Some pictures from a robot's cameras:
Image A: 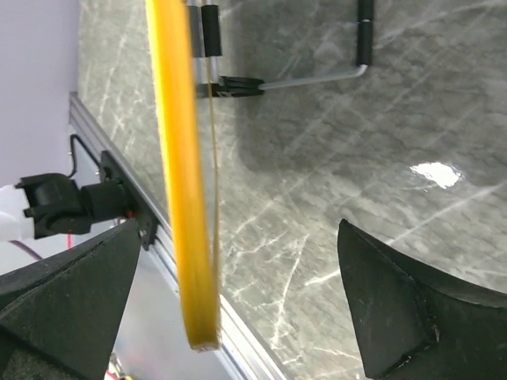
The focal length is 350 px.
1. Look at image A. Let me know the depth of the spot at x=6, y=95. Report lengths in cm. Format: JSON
{"value_cm": 63.5}
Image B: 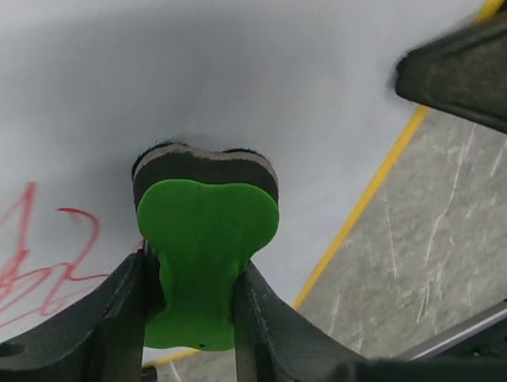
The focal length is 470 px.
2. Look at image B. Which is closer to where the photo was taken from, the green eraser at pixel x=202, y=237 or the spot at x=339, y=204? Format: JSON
{"value": "green eraser at pixel x=202, y=237"}
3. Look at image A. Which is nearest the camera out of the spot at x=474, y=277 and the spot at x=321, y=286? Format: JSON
{"value": "spot at x=474, y=277"}
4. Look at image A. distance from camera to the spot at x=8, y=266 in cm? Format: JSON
{"value_cm": 84.1}
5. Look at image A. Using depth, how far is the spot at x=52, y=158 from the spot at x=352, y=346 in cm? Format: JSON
{"value_cm": 75.0}
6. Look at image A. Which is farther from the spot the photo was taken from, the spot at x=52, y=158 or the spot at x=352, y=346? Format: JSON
{"value": "spot at x=52, y=158"}
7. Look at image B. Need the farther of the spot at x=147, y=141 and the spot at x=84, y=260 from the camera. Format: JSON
{"value": "spot at x=84, y=260"}
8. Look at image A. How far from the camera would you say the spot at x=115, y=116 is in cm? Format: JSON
{"value_cm": 55.9}
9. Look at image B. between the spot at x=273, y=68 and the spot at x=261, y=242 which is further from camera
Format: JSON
{"value": "spot at x=273, y=68"}
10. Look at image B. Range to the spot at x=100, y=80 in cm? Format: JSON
{"value_cm": 12.3}
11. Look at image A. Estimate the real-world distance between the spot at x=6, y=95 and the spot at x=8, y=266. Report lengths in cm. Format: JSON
{"value_cm": 44.2}
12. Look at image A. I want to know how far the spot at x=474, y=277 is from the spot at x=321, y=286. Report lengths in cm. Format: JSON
{"value_cm": 12.2}
